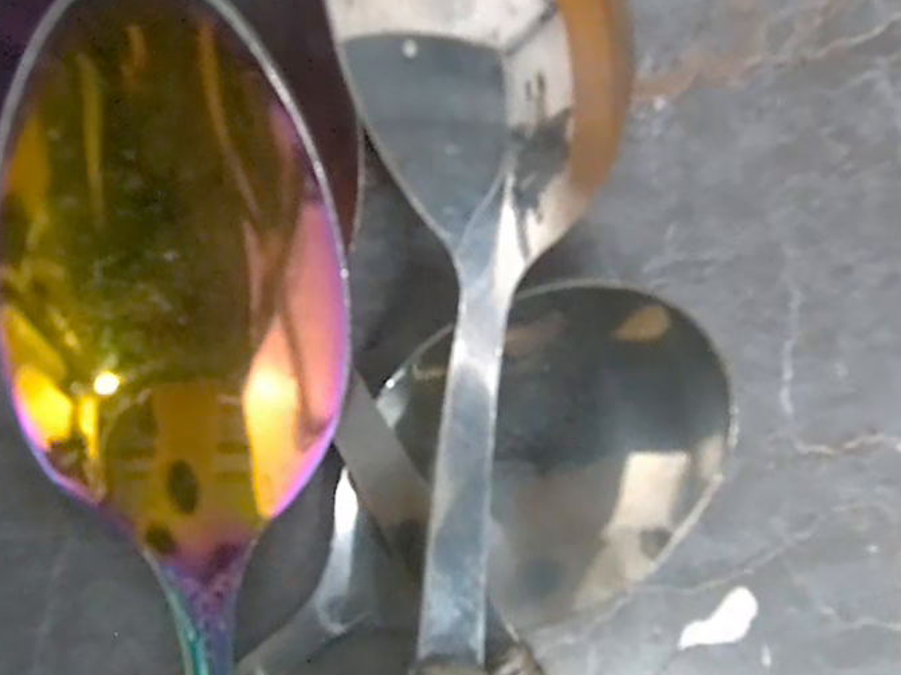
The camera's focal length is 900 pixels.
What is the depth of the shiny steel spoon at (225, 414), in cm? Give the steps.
Actual span ≈ 3.0 cm
Endpoints: (22, 427), (338, 408)
Span in the image = √((338 - 22)² + (427 - 408)²) = 317 px
Depth = focal length × actual span / span in the image = 900 × 3.0 / 317 = 8.5 cm
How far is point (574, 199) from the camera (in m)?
0.097
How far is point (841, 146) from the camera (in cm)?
11.8
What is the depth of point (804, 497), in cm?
11.9
